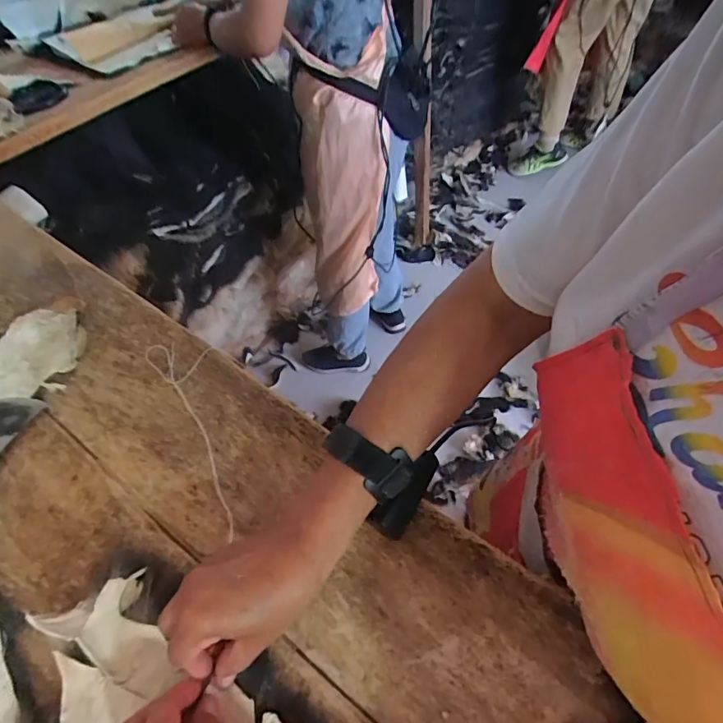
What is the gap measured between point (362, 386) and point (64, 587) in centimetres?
113.2

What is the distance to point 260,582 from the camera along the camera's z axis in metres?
0.298

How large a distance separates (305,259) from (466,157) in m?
0.930

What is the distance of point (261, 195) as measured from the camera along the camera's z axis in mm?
1355

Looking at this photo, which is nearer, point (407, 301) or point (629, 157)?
point (629, 157)

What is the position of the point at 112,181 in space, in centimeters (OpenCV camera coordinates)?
(-51.9, -37.5, 100.0)

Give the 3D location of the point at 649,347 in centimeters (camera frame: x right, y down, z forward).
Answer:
(12.9, -0.6, 21.5)

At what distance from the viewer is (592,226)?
23.7 cm

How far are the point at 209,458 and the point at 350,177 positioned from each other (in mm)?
736

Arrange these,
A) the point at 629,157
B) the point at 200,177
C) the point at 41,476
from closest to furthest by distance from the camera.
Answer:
1. the point at 629,157
2. the point at 41,476
3. the point at 200,177

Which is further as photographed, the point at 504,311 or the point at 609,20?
the point at 609,20

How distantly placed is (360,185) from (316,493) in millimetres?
821

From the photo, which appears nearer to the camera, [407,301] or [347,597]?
[347,597]

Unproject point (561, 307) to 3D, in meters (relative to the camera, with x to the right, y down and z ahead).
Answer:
(0.112, -0.030, 0.269)

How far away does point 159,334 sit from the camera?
1.696 feet

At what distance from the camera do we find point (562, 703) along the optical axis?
0.311m

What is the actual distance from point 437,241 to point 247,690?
160.1 cm

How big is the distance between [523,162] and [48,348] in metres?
1.806

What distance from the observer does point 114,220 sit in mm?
1052

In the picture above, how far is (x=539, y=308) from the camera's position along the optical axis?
295mm

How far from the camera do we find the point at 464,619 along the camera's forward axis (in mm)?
345

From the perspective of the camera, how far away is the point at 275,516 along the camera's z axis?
39.9cm

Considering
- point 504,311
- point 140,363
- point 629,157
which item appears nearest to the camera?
point 629,157
